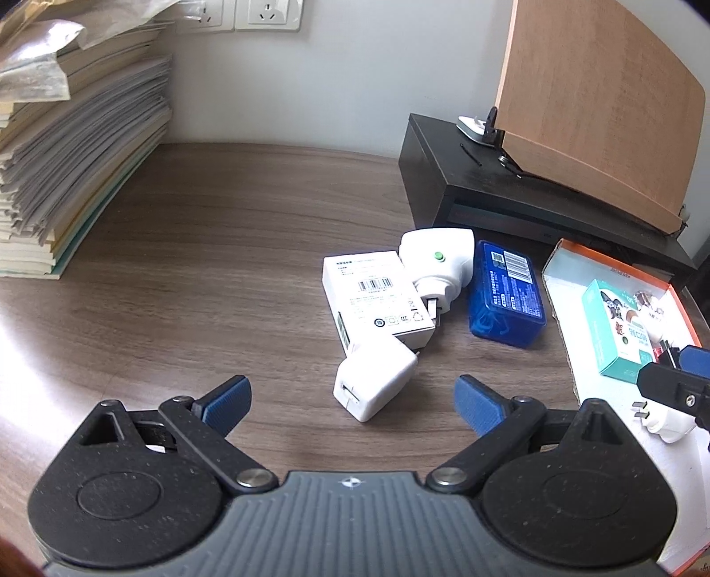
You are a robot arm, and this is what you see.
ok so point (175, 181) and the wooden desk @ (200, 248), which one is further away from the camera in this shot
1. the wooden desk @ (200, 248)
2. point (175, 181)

2.

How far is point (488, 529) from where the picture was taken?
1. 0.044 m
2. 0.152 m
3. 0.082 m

1.

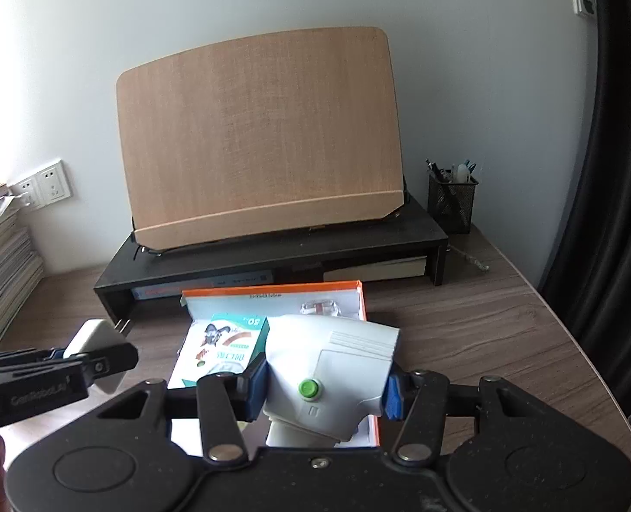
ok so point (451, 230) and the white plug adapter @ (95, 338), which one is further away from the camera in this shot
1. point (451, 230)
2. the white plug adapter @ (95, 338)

1.

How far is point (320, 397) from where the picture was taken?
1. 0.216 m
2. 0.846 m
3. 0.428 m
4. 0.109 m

4.

